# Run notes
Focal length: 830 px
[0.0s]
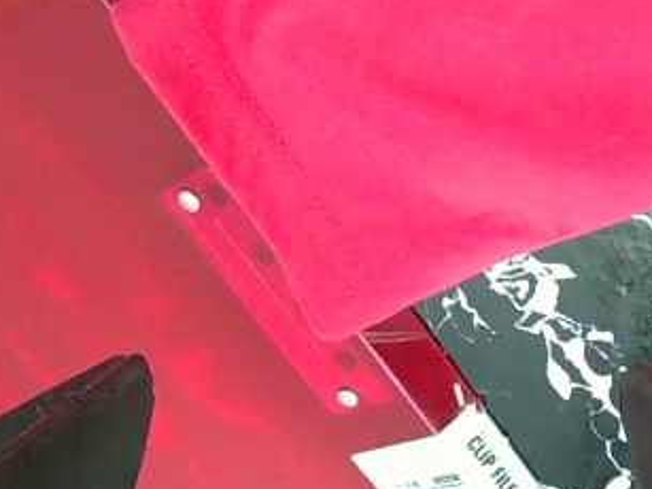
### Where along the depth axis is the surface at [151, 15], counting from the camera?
21.7 centimetres

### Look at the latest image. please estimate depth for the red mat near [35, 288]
32.8 centimetres

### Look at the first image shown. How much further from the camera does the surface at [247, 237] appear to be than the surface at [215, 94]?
3.7 centimetres

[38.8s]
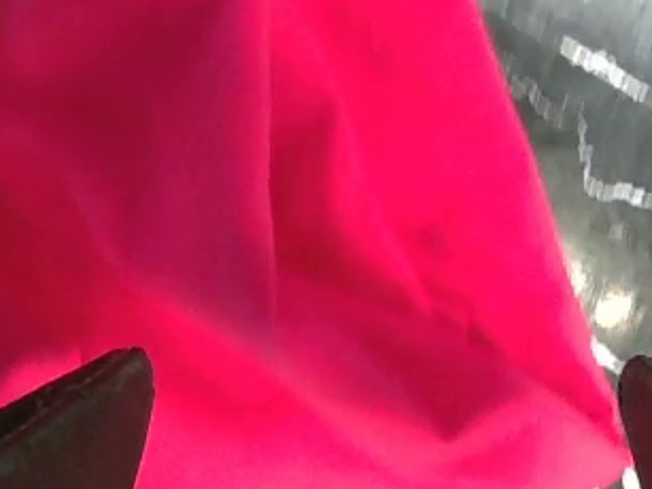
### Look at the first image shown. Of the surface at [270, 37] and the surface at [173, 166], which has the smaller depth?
the surface at [270, 37]

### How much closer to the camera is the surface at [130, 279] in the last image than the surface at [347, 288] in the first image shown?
7.6 centimetres

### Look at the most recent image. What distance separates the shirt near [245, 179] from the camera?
15.9 centimetres

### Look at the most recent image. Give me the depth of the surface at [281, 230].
17.5 centimetres

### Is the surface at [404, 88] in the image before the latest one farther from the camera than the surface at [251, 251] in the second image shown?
yep

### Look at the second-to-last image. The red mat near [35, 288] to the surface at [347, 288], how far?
14.3 centimetres

